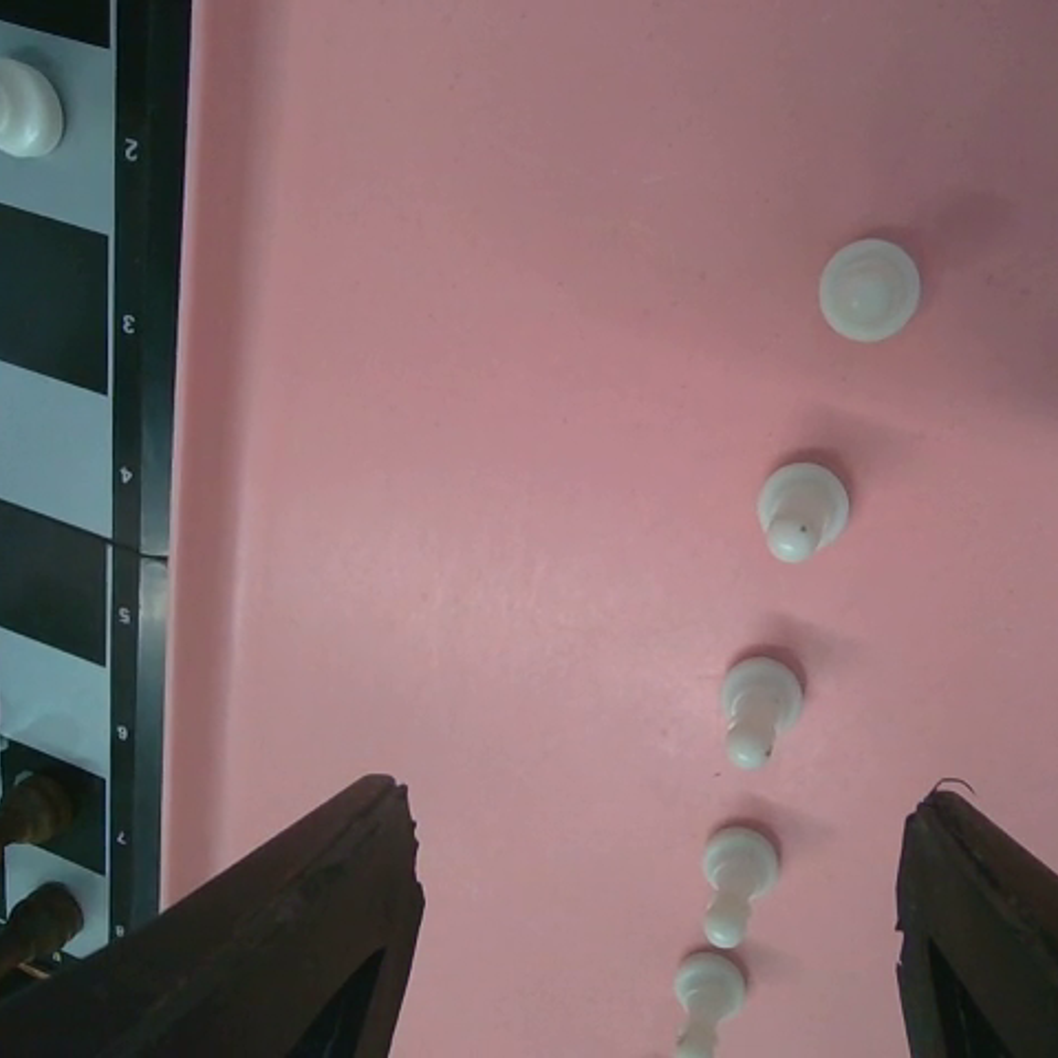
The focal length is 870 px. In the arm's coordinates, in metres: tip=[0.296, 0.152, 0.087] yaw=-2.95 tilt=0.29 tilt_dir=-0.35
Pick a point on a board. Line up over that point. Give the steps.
Board: at (65, 241)
Where the gripper would land: (763, 595)
Error right in the image ≈ -0.133 m
Error up in the image ≈ 0.065 m
Image right, in the arm's axes = (cos(yaw), sin(yaw)) = (cos(-2.95), sin(-2.95)) = (-0.982, -0.190)
Image up, in the arm's axes = (-sin(yaw), cos(yaw)) = (0.190, -0.982)
Move = error right · image right + error up · image up = -0.133 · (-0.982, -0.190) + 0.065 · (0.190, -0.982) = (0.143, -0.039) m
New position = tip + move = (0.296, 0.152) + (0.143, -0.039) = (0.439, 0.113) m
Length of the move = √(0.143² + (-0.039)²) = 0.148 m
Already lined up (within 0.02 m)? 0.148 ≥ 0.02, so no
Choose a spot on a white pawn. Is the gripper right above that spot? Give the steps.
White pawn: at (739, 858)
Where the gripper would land: (763, 595)
Error right in the image ≈ -0.003 m
Error up in the image ≈ -0.056 m
Image right, in the arm's axes = (cos(yaw), sin(yaw)) = (cos(-2.95), sin(-2.95)) = (-0.982, -0.190)
Image up, in the arm's axes = (-sin(yaw), cos(yaw)) = (0.190, -0.982)
Move = error right · image right + error up · image up = -0.003 · (-0.982, -0.190) + (-0.056) · (0.190, -0.982) = (-0.008, 0.056) m
New position = tip + move = (0.296, 0.152) + (-0.008, 0.056) = (0.288, 0.208) m
Length of the move = √((-0.008)² + 0.056²) = 0.057 m
Lined up (within 0.02 m)? 0.057 ≥ 0.02, so no
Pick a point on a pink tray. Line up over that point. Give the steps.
Pink tray: at (510, 347)
Where the gripper would land: (763, 595)
Error right in the image ≈ -0.049 m
Error up in the image ≈ 0.045 m
Image right, in the arm's axes = (cos(yaw), sin(yaw)) = (cos(-2.95), sin(-2.95)) = (-0.982, -0.190)
Image up, in the arm's axes = (-sin(yaw), cos(yaw)) = (0.190, -0.982)
Move = error right · image right + error up · image up = -0.049 · (-0.982, -0.190) + 0.045 · (0.190, -0.982) = (0.057, -0.035) m
New position = tip + move = (0.296, 0.152) + (0.057, -0.035) = (0.353, 0.117) m
Length of the move = √(0.057² + (-0.035)²) = 0.067 m
Already lined up (within 0.02 m)? 0.067 ≥ 0.02, so no
